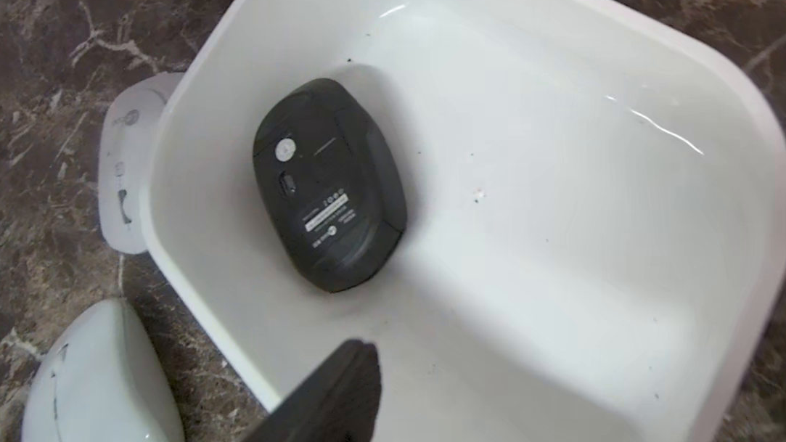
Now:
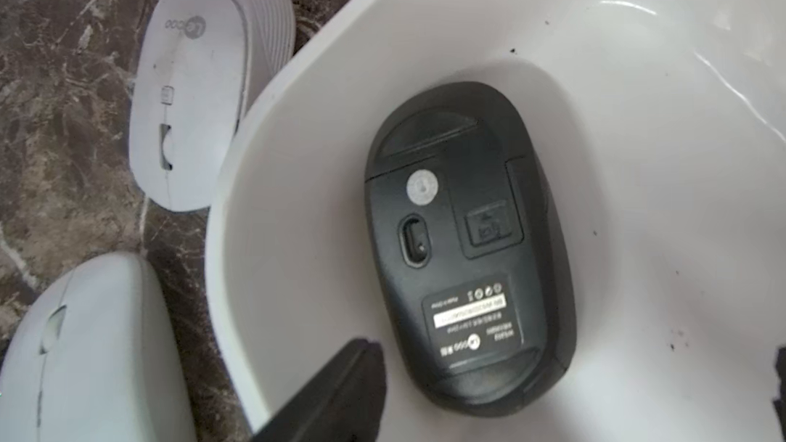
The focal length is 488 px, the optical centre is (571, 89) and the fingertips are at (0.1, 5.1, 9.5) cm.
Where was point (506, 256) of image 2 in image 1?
[343, 170]
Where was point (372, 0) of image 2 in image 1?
[217, 39]
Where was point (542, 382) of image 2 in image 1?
[384, 242]
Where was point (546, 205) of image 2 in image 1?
[366, 133]
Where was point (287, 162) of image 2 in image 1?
[188, 154]
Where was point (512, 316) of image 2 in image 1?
[352, 205]
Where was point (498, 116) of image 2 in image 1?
[327, 90]
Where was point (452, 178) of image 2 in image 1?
[301, 136]
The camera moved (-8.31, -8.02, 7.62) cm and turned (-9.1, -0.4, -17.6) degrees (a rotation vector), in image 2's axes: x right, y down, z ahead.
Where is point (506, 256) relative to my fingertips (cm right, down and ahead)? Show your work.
Match in image 1: (343, 170)
Lens distortion: small
Without the rotation = (343, 170) rotated by (9.1, 0.4, 17.6) degrees = (346, 21)
Parallax in y = 21 - 256 = -235 px
Pixels from centre = 21 - 89 = -68 px
Depth = (focal length × move down - pixels from centre × move ahead) / parallax = (488 × (-8.02) - (-68) × 7.62) / (-235) = (-3913.76 - (-518.16)) / (-235) = -3395.6 / (-235) = 14.4 cm
Right of the camera ≈ -1.9 cm
Down from the camera ≈ 4.6 cm
From the fingertips = (right, down, depth) - fingertips = (-1.9, 4.6, 14.4) - (0.1, 5.1, 9.5) = (-2.0, -0.5, 4.9) cm
Is that point where the fingertips would close? no
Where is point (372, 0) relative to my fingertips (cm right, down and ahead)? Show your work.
Match in image 1: (217, 39)
Lens distortion: small
Without the rotation = (217, 39) rotated by (9.1, 0.4, 17.6) degrees = (251, -150)
Parallax in y = -150 - 0 = -150 px
Pixels from centre = -150 - 89 = -239 px
Depth = (focal length × move down - pixels from centre × move ahead) / parallax = (488 × (-8.02) - (-239) × 7.62) / (-150) = (-3913.76 - (-1821.18)) / (-150) = -2092.58 / (-150) = 14.0 cm
Right of the camera = (x - centre x) × depth / focal length = (372 - 571) × 14.0 / 488 = -5.7 cm
Down from the camera = (y - centre y) × depth / focal length = (0 - 89) × 14.0 / 488 = -2.6 cm
From the fingertips = (right, down, depth) - fingertips = (-5.7, -2.6, 14.0) - (0.1, 5.1, 9.5) = (-5.8, -7.7, 4.5) cm
Is that point where the fingertips would close? no
